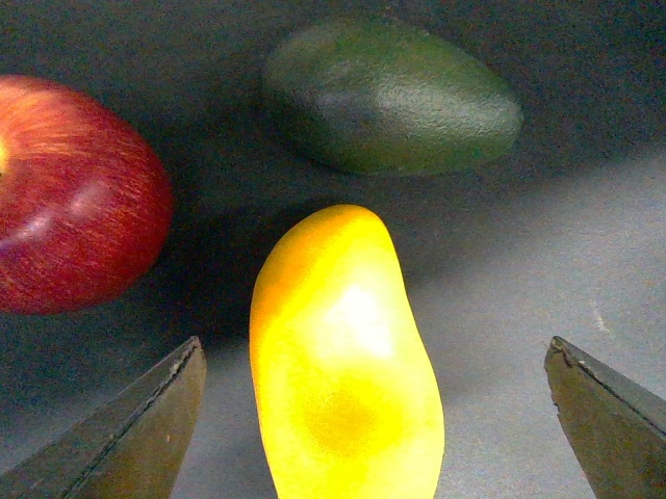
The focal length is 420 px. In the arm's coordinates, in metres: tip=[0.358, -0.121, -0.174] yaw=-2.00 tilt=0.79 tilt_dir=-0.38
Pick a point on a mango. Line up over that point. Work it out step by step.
Mango: pixel (343, 364)
Going straight down, the gripper lands at: (362, 350)
Gap right in the image: about -0.006 m
Gap up in the image: about -0.004 m
Image right, in the arm's axes = (cos(yaw), sin(yaw)) = (cos(-2.00), sin(-2.00)) = (-0.416, -0.909)
Image up, in the arm's axes = (-sin(yaw), cos(yaw)) = (0.909, -0.416)
Move = gap right * image right + gap up * image up = -0.006 * (-0.416, -0.909) + (-0.004) * (0.909, -0.416) = (-0.001, 0.007) m
Goal = tip + move = (0.358, -0.121) + (-0.001, 0.007) = (0.357, -0.114) m
Length of the move = sqrt((-0.001)^2 + 0.007^2) = 0.007 m
Lined up to begin with (within 0.02 m)? 0.007 < 0.02, so yes
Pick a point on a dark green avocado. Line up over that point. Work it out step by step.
Dark green avocado: pixel (395, 94)
Going straight down, the gripper lands at: (362, 350)
Gap right in the image: about 0.010 m
Gap up in the image: about 0.083 m
Image right, in the arm's axes = (cos(yaw), sin(yaw)) = (cos(-2.00), sin(-2.00)) = (-0.416, -0.909)
Image up, in the arm's axes = (-sin(yaw), cos(yaw)) = (0.909, -0.416)
Move = gap right * image right + gap up * image up = 0.010 * (-0.416, -0.909) + 0.083 * (0.909, -0.416) = (0.071, -0.044) m
Goal = tip + move = (0.358, -0.121) + (0.071, -0.044) = (0.429, -0.165) m
Length of the move = sqrt(0.071^2 + (-0.044)^2) = 0.084 m
Lined up to begin with (within 0.02 m)? 0.084 >= 0.02, so no
